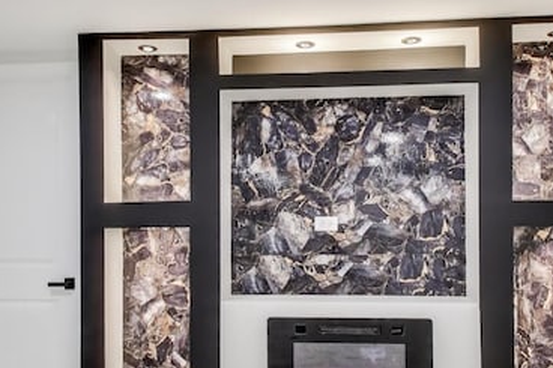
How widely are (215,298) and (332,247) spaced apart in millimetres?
741

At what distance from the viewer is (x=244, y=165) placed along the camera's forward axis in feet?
11.2

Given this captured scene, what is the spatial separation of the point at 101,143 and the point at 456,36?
2033mm

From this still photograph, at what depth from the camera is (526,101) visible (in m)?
3.27

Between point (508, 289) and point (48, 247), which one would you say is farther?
point (48, 247)

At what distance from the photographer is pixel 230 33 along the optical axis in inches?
126

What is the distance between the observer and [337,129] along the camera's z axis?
11.0ft

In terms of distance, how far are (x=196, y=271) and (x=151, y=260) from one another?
444mm

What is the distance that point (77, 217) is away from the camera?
3498 mm

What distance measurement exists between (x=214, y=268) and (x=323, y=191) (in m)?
0.78

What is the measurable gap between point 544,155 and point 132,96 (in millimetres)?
2426

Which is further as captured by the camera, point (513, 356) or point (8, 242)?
point (8, 242)

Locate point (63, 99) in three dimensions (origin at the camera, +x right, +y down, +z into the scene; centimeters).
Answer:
(-132, -52, 360)

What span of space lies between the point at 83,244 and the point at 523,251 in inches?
97.8

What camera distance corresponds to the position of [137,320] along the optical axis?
3383 millimetres

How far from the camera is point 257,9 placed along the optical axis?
2927 millimetres

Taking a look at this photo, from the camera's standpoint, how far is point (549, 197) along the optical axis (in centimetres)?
321

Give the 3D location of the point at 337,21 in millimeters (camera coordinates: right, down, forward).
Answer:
(322, -848, 3084)

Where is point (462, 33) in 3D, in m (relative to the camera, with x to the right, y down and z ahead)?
(1.00, -0.80, 3.13)

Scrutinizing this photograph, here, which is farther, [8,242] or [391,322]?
[8,242]

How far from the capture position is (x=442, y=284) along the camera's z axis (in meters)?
3.20
